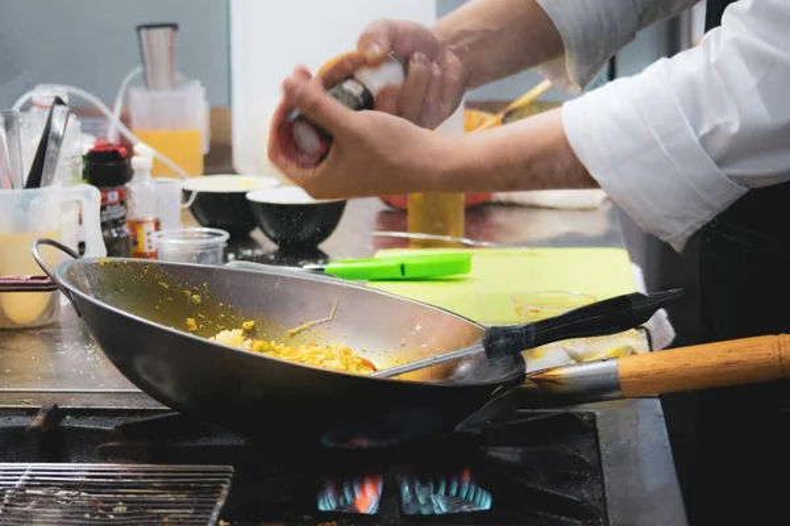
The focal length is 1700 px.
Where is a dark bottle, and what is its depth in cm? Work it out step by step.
Pixel: (112, 195)
Edges: (105, 145), (120, 257)
Size in the image = √((120 − 105)² + (257 − 145)²) = 113 px
True size ≈ 12.3 cm
Distance = focal length × true size ÷ size in the image = 1700 × 12.3 ÷ 113 = 185.0 cm
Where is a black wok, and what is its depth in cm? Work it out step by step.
Pixel: (271, 382)
Edges: (45, 271), (614, 392)
Size in the image = √((614 − 45)² + (392 − 271)²) = 582 px
True size ≈ 41.3 cm
Distance = focal length × true size ÷ size in the image = 1700 × 41.3 ÷ 582 = 120.6 cm
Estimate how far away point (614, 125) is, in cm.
138.6
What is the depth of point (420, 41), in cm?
163.9
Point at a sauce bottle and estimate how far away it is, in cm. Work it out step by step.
Pixel: (348, 97)
Edges: (296, 147), (398, 61)
Size in the image = √((398 − 296)² + (147 − 61)²) = 133 px
True size ≈ 11.7 cm
Distance = focal length × true size ÷ size in the image = 1700 × 11.7 ÷ 133 = 149.5 cm
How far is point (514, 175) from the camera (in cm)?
143.5
